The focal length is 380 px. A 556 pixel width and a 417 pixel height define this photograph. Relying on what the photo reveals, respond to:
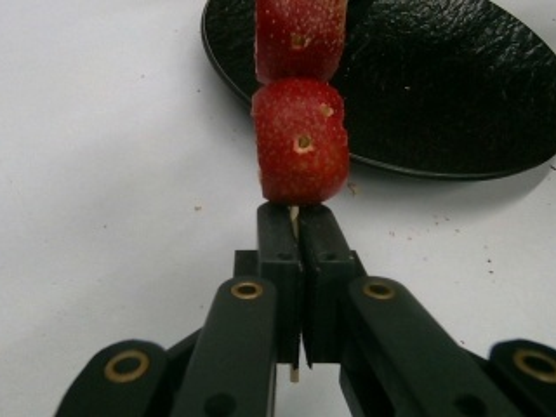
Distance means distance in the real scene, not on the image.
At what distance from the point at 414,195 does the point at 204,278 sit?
105 mm

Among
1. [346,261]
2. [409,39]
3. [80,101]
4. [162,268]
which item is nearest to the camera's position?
[346,261]

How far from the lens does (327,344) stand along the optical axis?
7.8 centimetres

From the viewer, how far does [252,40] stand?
0.210 m

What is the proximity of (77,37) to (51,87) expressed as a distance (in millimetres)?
47

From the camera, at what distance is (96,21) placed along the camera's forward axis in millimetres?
225

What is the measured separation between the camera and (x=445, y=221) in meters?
0.175

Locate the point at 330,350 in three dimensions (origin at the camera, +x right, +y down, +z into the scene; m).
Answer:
(0.011, 0.029, 0.078)

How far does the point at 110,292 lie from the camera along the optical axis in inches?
5.16

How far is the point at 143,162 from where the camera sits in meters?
0.167

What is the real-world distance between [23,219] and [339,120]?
0.420 feet

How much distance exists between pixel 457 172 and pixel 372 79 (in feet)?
0.275

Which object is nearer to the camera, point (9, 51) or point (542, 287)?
point (542, 287)

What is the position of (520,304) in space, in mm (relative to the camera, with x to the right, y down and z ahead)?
(96, 38, 156)

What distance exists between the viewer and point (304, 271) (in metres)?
0.081

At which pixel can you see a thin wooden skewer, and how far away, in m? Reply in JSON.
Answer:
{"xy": [292, 209], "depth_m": 0.096}

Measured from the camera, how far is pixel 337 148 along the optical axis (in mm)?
90

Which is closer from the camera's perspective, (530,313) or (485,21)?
(530,313)
